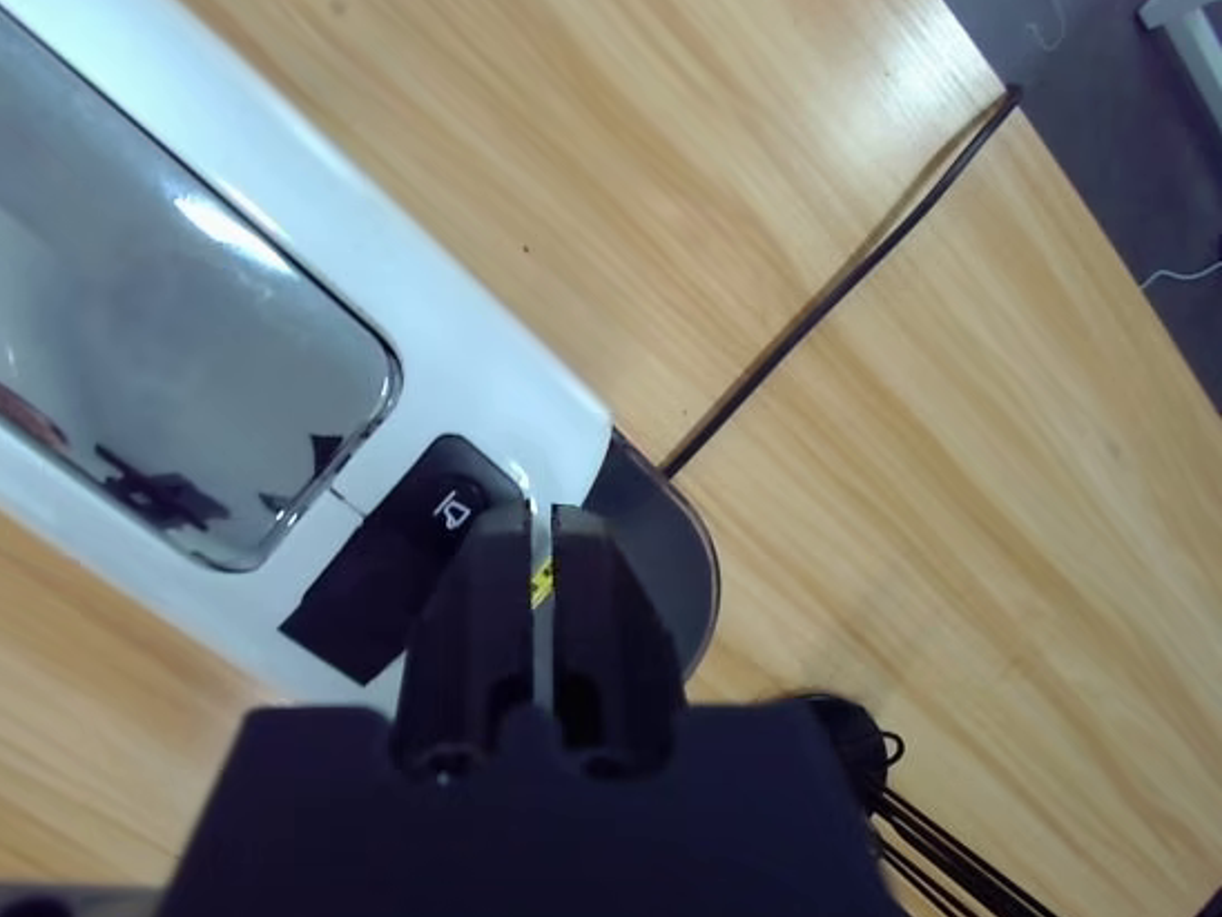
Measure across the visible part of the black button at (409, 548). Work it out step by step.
Physical size ≈ 4.7 cm
Endpoints: (324, 659), (483, 455)
Size in pixels = √((483 - 324)² + (659 - 455)²) = 259 px
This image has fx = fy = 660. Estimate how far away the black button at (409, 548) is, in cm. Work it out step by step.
Distance from the camera = focal length × physical size / size in pixels = 660 × 4.7 / 259 = 12.0 cm
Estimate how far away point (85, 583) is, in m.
0.310
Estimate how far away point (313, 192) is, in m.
0.114
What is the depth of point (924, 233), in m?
0.351
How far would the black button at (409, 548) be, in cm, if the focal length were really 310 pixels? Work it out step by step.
Distance from the camera = focal length × physical size / size in pixels = 310 × 4.7 / 259 = 5.6 cm
